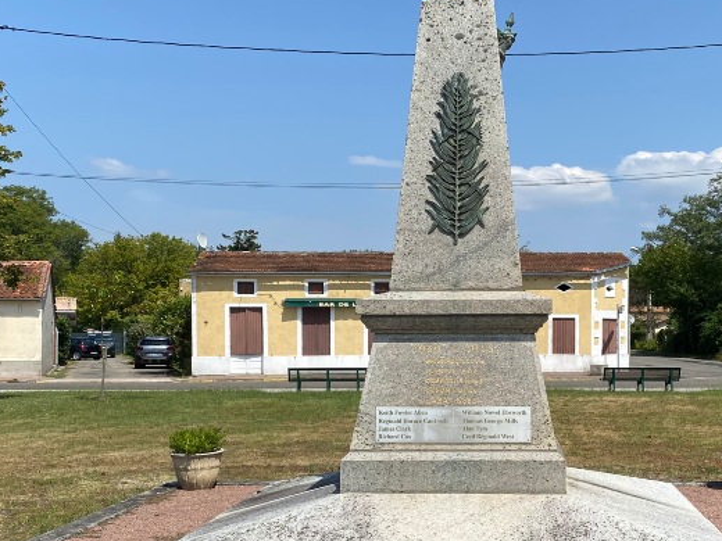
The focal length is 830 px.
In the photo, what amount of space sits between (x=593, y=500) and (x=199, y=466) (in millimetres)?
5494

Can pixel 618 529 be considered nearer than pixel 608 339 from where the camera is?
Yes

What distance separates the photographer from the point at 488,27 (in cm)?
756

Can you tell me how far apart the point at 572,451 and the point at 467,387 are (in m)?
7.40

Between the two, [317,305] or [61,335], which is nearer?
[317,305]

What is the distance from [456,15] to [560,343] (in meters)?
28.6

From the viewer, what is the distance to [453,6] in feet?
25.1

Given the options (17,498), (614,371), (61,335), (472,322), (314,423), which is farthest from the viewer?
(61,335)

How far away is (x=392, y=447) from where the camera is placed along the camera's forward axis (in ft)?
22.3

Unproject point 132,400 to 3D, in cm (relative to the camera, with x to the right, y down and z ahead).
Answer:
(-615, 358, 2341)

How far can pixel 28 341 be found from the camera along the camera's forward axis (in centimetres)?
3855

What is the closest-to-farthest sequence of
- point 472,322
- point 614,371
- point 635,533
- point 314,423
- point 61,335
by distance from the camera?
point 635,533 → point 472,322 → point 314,423 → point 614,371 → point 61,335

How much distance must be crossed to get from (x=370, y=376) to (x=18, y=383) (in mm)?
30567

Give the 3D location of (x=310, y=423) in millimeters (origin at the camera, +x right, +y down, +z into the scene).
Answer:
(-1042, 3246, 17625)

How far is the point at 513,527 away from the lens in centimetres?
590

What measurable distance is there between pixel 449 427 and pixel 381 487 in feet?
2.41

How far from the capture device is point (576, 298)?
3457 centimetres

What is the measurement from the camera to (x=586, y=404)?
20081 mm

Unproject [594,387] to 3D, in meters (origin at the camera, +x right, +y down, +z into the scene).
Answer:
(7.57, 3.78, 26.10)

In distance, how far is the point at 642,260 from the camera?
243ft

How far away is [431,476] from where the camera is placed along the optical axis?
21.8 feet

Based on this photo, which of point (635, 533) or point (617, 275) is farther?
point (617, 275)

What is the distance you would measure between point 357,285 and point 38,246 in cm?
5762
